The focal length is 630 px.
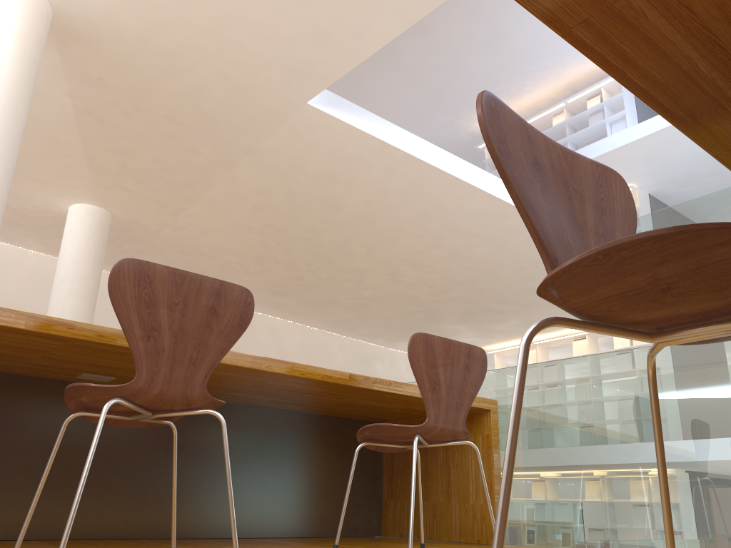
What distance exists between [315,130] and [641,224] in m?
4.84

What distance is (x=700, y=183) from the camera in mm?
9392

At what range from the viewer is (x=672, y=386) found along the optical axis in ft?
7.90

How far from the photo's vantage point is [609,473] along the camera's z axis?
2491mm

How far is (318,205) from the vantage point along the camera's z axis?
6538mm

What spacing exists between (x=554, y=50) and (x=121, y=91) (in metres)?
7.51

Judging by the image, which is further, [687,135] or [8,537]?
[8,537]

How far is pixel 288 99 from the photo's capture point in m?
4.99

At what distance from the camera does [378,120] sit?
17.9 feet

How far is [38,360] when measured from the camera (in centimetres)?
206

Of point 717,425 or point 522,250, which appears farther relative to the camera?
point 522,250

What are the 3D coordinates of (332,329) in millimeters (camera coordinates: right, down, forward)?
(-535, 892, 10205)

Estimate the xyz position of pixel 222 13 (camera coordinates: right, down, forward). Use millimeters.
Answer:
(-939, -1707, 4152)

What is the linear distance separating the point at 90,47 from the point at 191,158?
4.90 ft

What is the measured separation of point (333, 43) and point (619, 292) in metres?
4.13

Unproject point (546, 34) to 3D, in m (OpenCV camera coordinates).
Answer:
(2.78, -3.69, 9.74)

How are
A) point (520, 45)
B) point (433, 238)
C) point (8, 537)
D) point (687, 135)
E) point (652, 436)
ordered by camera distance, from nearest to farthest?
1. point (687, 135)
2. point (8, 537)
3. point (652, 436)
4. point (433, 238)
5. point (520, 45)

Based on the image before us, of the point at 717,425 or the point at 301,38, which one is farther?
the point at 301,38

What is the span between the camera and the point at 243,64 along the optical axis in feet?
15.1

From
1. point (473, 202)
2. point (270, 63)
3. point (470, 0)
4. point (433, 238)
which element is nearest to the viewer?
point (270, 63)

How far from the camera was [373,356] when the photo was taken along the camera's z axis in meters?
10.8

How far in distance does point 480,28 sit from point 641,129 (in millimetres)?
2885

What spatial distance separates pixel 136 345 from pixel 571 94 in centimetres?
1127
